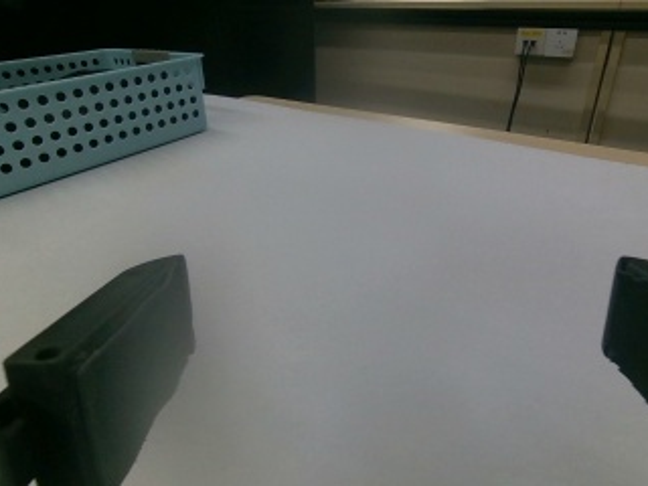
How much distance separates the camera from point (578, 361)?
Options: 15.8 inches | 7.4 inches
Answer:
7.4 inches
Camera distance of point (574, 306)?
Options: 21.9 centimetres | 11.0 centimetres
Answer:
21.9 centimetres
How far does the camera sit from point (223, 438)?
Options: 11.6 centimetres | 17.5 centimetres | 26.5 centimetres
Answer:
17.5 centimetres
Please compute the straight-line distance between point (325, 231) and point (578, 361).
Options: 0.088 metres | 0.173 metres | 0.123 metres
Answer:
0.173 metres
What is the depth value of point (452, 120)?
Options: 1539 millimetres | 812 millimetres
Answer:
1539 millimetres
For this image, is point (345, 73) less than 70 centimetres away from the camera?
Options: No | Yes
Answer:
No
